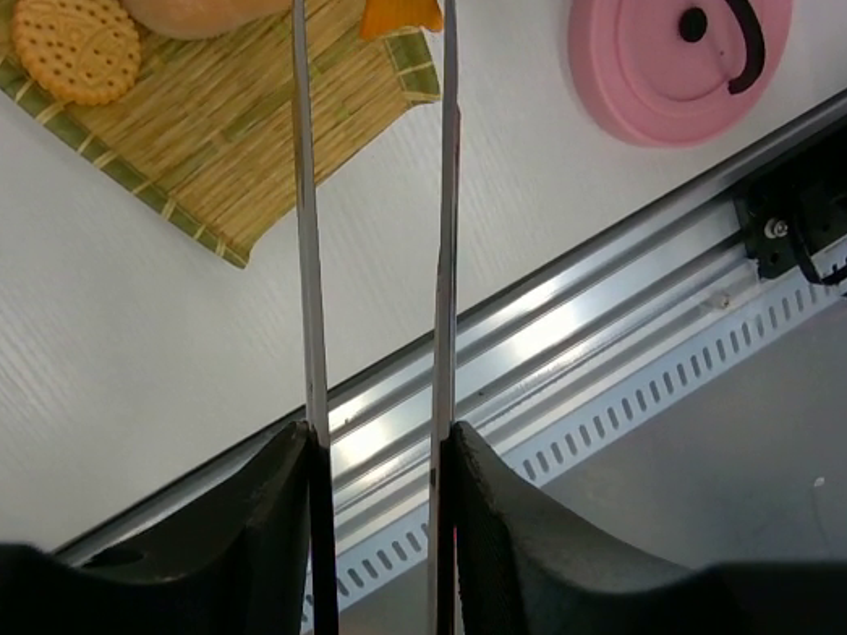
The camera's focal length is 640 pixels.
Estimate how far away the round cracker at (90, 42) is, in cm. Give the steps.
Real size ≈ 4.7 cm
Opposite edges: (13, 42), (138, 42)
Apparent size = 138 − 13 = 125 px
Distance = focal length × real size / apparent size = 640 × 4.7 / 125 = 24.1 cm
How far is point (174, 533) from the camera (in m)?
0.084
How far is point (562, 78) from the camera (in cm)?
33.7
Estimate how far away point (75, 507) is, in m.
0.349
